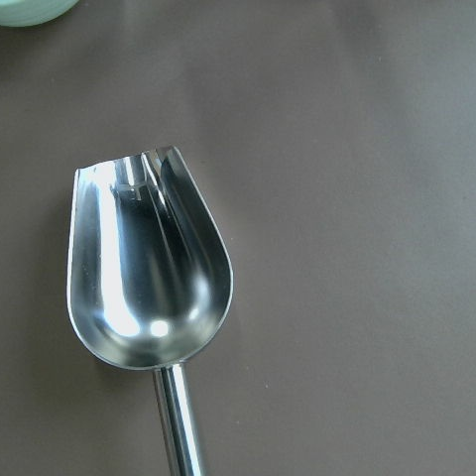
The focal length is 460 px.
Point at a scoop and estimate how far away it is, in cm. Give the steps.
Position in the image: (150, 273)
Edge pixels: (69, 311), (226, 311)
Span in the image = 226 - 69 = 157 px
Physical span ≈ 9.0 cm
Depth = focal length × physical span / span in the image = 460 × 9.0 / 157 = 26.4 cm
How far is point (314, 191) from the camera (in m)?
0.303
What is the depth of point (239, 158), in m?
0.312
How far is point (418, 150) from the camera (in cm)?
30.2
